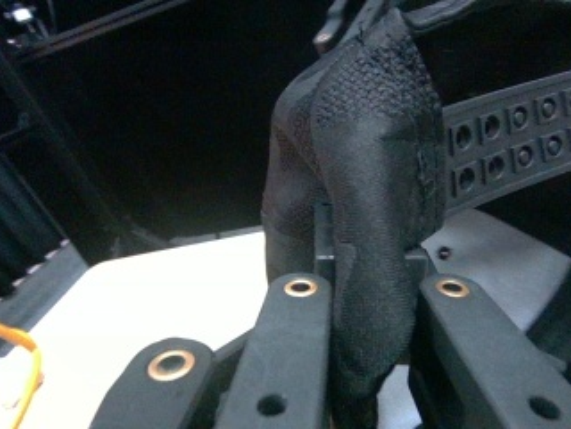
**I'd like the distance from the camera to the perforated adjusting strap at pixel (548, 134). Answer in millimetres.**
About 92 millimetres.

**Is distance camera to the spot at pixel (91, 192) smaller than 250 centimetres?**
Yes

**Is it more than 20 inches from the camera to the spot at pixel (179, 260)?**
Yes

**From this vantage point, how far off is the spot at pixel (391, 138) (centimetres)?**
I'd say 7.3 centimetres.

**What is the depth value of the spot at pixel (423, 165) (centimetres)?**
Around 7.8 centimetres.

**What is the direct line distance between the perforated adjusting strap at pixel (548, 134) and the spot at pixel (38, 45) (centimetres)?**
approx 130.2 centimetres

